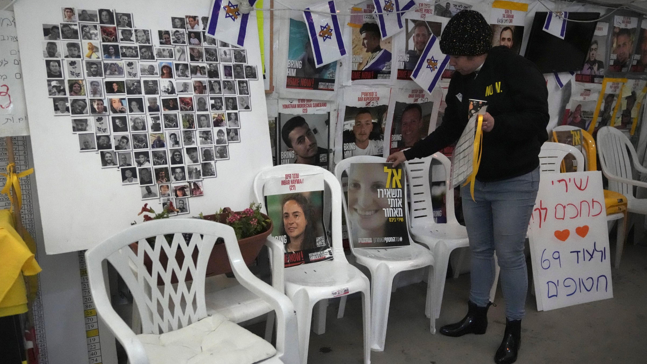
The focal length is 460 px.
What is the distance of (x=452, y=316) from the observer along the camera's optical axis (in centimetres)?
283

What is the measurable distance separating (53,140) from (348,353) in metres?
1.71

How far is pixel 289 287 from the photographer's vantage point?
2.07 m

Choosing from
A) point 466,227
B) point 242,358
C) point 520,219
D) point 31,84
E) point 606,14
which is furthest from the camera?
point 606,14

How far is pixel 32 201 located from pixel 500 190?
210cm

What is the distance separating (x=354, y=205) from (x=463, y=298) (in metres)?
1.08

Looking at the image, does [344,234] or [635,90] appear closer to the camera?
[344,234]

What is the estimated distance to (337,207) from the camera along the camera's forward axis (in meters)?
2.46

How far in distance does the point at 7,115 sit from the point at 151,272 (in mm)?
833

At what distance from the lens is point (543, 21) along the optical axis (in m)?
3.38

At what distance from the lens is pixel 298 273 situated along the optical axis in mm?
2243

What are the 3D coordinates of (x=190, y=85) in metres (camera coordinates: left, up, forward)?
(0.61, 0.44, 2.13)

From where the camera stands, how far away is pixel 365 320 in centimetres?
222

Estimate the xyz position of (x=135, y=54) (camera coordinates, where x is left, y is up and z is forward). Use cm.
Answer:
(82, 55, 200)

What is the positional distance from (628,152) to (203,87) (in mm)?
4070

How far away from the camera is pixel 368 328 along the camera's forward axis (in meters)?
2.22

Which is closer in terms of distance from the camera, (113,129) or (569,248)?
(113,129)

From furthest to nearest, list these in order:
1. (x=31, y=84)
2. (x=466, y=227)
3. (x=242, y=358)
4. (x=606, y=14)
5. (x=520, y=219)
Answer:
1. (x=606, y=14)
2. (x=466, y=227)
3. (x=520, y=219)
4. (x=31, y=84)
5. (x=242, y=358)

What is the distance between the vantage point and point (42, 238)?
6.59 ft

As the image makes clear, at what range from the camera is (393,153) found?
2.95m

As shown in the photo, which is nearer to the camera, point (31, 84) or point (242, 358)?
point (242, 358)

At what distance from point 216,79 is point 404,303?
1840 mm

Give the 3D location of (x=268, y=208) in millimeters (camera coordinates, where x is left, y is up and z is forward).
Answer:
(279, -137, 2341)
